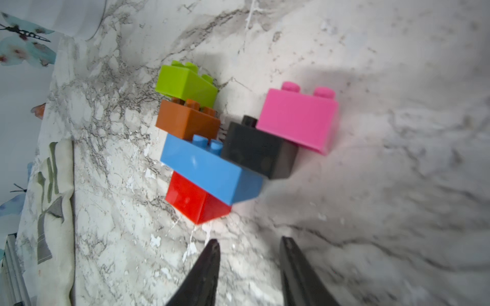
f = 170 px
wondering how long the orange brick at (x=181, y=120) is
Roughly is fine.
Approx. 4 cm

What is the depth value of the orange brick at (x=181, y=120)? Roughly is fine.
Approx. 11 cm

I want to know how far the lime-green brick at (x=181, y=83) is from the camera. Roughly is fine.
Approx. 12 cm

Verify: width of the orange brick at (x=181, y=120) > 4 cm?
No

